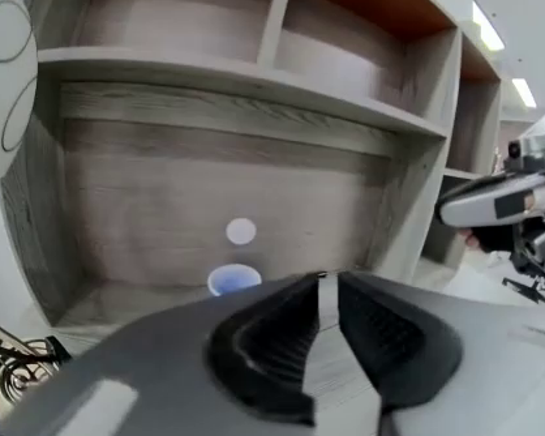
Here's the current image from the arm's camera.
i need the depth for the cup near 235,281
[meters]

About 0.319m from the camera.

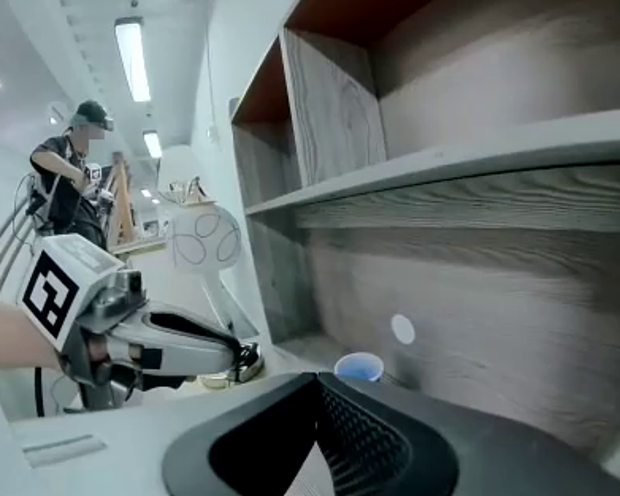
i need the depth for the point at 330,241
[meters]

About 0.479m from the camera.

